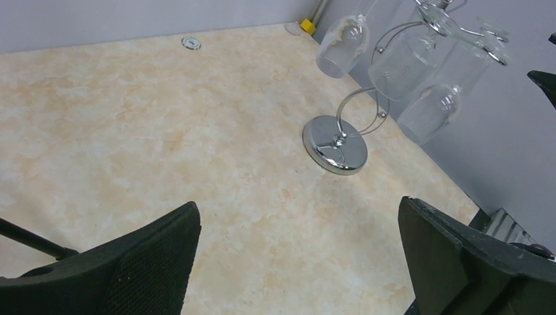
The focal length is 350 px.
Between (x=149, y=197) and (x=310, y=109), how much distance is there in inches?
15.88

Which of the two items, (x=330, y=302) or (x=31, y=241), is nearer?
(x=31, y=241)

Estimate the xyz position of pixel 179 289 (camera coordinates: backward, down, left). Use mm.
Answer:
(-124, 47, 35)

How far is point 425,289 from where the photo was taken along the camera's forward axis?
0.11 m

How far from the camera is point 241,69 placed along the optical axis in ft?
2.51

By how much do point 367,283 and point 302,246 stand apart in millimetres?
126

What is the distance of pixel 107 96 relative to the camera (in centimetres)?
58.9

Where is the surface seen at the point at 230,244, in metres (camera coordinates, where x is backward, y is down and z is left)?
(-0.510, 0.127, 0.069)

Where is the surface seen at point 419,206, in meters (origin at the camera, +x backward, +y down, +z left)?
(-0.127, 0.018, -0.054)

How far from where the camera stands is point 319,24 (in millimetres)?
1015

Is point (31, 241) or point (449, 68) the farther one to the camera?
point (449, 68)

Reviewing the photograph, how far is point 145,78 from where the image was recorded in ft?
2.12

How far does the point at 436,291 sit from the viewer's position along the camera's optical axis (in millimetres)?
106

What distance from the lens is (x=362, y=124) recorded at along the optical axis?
81.3cm

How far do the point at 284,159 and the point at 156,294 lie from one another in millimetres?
550

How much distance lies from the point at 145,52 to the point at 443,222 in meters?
0.69

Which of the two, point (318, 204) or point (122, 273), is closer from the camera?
point (122, 273)

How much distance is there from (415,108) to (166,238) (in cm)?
43.3

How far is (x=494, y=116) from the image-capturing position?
0.77 m

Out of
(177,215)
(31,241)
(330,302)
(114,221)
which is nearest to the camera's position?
(177,215)

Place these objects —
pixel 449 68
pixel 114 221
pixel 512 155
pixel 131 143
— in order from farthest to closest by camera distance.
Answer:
pixel 512 155 → pixel 131 143 → pixel 114 221 → pixel 449 68

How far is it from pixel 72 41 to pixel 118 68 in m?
0.08

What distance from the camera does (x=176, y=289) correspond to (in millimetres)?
120
